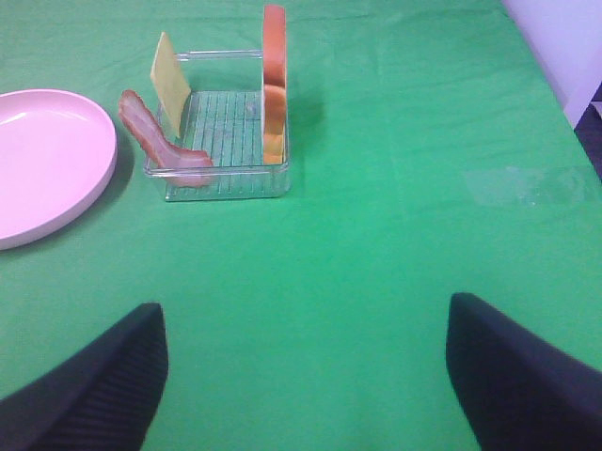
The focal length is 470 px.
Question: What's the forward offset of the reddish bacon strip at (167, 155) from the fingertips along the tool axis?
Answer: 0.335 m

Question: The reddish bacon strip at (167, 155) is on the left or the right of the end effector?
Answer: Left

